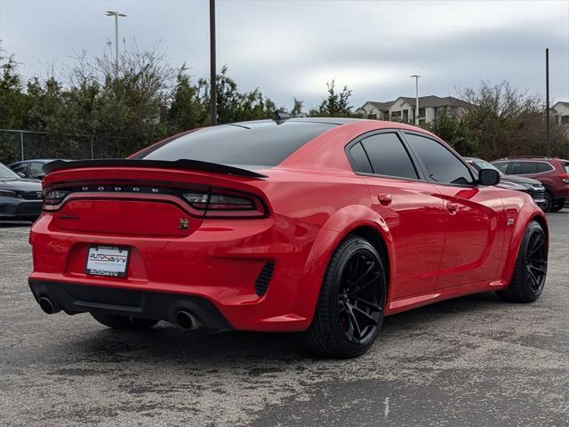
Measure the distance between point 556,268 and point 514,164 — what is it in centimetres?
1515

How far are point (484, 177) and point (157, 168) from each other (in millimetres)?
3019

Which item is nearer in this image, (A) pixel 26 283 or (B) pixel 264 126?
(B) pixel 264 126

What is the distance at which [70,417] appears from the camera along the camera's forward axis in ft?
11.3

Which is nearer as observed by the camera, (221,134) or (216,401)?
(216,401)

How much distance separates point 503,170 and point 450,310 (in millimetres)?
18089

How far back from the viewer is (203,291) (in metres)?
3.92

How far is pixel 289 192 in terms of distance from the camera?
13.6 feet

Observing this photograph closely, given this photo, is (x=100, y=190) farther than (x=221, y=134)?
No

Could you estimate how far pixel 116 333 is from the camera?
5285mm

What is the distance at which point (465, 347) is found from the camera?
15.9ft

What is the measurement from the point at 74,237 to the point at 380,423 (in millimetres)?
1978

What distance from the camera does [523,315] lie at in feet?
19.7

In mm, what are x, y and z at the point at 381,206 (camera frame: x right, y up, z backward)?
(590, 40, -4766)

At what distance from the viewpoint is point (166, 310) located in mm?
4012

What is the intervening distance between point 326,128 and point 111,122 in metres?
23.4

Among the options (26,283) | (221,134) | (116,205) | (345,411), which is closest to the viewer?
(345,411)

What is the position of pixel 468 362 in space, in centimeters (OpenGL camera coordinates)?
(105, -84, -446)

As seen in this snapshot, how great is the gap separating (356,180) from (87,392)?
195cm

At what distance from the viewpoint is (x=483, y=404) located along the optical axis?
3662 mm

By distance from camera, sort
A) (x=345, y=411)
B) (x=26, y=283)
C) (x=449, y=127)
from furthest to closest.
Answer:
(x=449, y=127) → (x=26, y=283) → (x=345, y=411)

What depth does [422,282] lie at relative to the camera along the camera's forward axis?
17.1 feet

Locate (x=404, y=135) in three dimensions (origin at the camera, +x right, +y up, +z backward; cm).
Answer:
(85, 55, -552)
